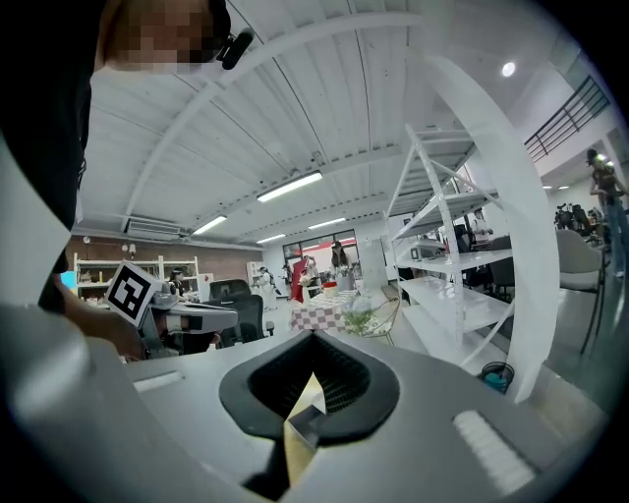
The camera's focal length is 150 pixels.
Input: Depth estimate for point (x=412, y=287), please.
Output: 194.1 centimeters
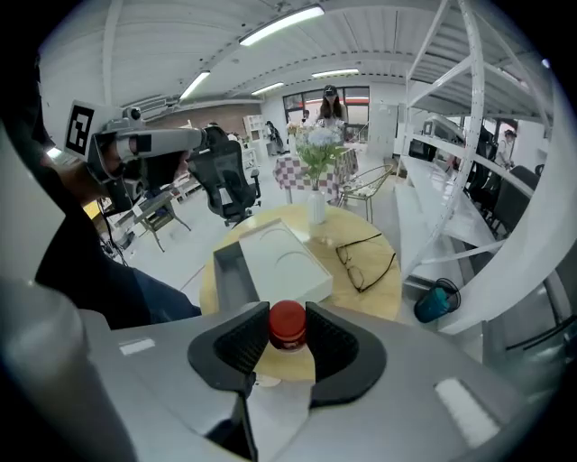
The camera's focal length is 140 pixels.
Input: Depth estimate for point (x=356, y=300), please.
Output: 27.3 centimeters
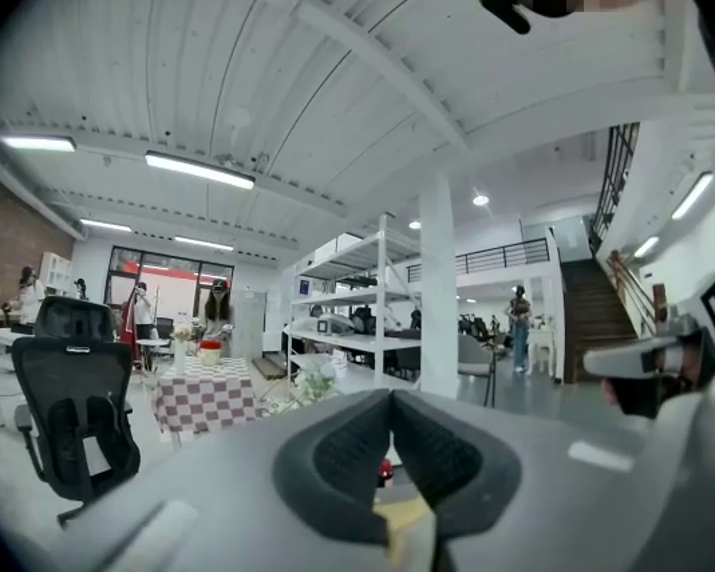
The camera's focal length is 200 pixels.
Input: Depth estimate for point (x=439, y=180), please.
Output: 170.3 centimeters
